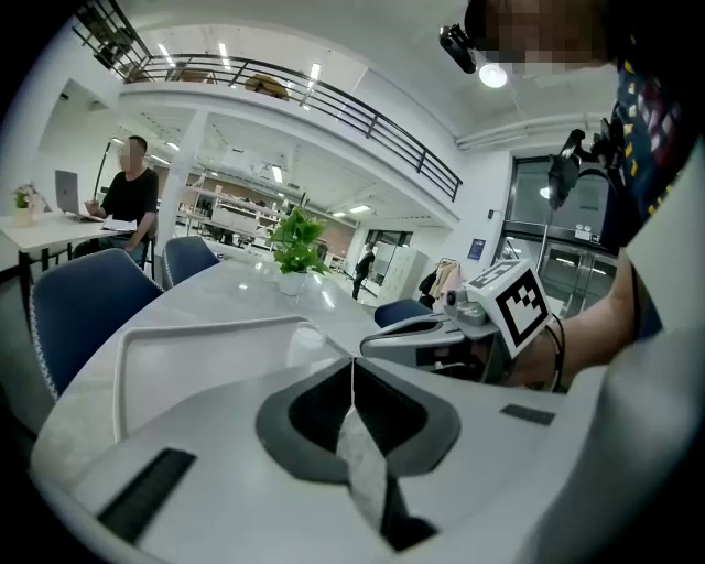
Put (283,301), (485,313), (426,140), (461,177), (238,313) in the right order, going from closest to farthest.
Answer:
1. (485,313)
2. (238,313)
3. (283,301)
4. (426,140)
5. (461,177)

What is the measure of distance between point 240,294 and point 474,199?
14.283 feet

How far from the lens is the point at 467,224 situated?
10.085ft

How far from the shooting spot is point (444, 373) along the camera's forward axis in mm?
133

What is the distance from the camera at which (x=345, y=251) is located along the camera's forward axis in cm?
555.3

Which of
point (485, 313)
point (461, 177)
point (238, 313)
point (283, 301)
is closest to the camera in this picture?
point (485, 313)

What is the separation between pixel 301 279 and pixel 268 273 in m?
0.220

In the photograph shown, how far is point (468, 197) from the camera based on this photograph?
10.233 feet

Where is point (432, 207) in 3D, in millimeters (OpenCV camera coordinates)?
(1673, -1487, 3126)

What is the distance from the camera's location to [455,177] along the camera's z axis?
3.041 meters

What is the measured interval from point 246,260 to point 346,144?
2.612 metres

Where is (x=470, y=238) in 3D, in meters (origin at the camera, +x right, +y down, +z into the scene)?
(2.440, -0.828, 2.951)

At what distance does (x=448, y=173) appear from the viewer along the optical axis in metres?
3.058

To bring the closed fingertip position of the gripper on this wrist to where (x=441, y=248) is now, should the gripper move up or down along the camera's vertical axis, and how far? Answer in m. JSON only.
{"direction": "up", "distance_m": 0.757}

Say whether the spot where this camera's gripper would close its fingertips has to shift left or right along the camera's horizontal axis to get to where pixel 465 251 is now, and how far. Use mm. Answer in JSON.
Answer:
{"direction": "right", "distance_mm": 2319}

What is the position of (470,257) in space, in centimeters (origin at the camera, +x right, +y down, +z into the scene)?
(236.6, -42.9, 289.6)

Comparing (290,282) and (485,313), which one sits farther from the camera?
(290,282)

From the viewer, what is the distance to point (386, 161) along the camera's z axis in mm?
2417

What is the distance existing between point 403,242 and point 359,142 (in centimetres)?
318.8

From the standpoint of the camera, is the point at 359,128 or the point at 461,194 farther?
the point at 461,194

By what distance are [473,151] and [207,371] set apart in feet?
18.182

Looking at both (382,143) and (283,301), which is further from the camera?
(382,143)

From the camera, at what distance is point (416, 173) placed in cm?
267.7

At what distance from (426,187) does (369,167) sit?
119.3 centimetres

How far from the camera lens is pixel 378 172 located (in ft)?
8.431

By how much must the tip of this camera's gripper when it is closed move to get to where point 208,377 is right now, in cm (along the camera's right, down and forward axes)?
(-18.4, 6.8, 3.9)

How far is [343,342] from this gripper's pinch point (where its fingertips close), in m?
0.271
